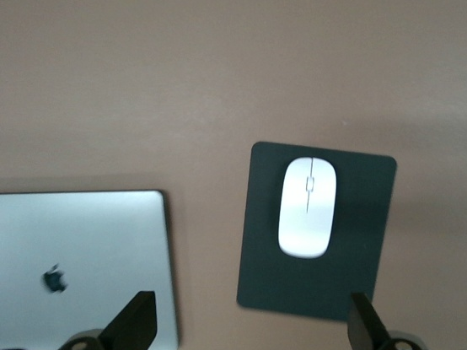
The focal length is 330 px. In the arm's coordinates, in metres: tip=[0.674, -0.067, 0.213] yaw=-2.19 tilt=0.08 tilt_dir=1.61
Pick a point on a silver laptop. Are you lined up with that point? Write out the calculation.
Silver laptop: at (79, 251)
Spot straight below the gripper: (276, 212)
Error right in the picture ≈ -0.242 m
Error up in the picture ≈ -0.046 m
Picture right, in the arm's axes = (cos(yaw), sin(yaw)) = (cos(-2.19), sin(-2.19)) = (-0.580, -0.814)
Picture up, in the arm's axes = (-sin(yaw), cos(yaw)) = (0.814, -0.580)
Move = error right × picture right + error up × picture up = -0.242 × (-0.580, -0.814) + (-0.046) × (0.814, -0.580) = (0.103, 0.224) m
Target = tip + move = (0.674, -0.067) + (0.103, 0.224) = (0.777, 0.157) m
Length of the move = √(0.103² + 0.224²) = 0.247 m
Lined up (within 0.02 m)? 0.247 ≥ 0.02, so no
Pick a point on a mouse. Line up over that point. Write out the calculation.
Mouse: at (308, 196)
Spot straight below the gripper: (276, 212)
Error right in the picture ≈ 0.037 m
Error up in the picture ≈ 0.023 m
Picture right, in the arm's axes = (cos(yaw), sin(yaw)) = (cos(-2.19), sin(-2.19)) = (-0.580, -0.814)
Picture up, in the arm's axes = (-sin(yaw), cos(yaw)) = (0.814, -0.580)
Move = error right × picture right + error up × picture up = 0.037 × (-0.580, -0.814) + 0.023 × (0.814, -0.580) = (-0.003, -0.043) m
Target = tip + move = (0.674, -0.067) + (-0.003, -0.043) = (0.671, -0.110) m
Length of the move = √((-0.003)² + (-0.043)²) = 0.043 m
Lined up before the move (within 0.02 m)? 0.043 ≥ 0.02, so no
